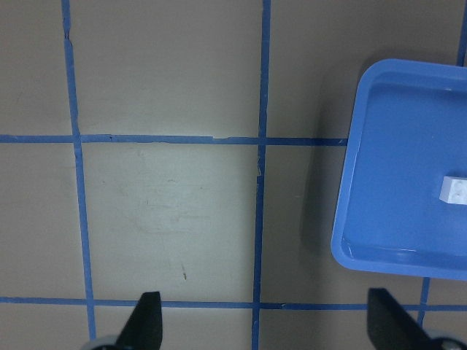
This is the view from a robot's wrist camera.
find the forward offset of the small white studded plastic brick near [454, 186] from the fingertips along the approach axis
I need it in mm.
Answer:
Approximately 282 millimeters.
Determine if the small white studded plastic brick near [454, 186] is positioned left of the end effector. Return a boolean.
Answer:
false
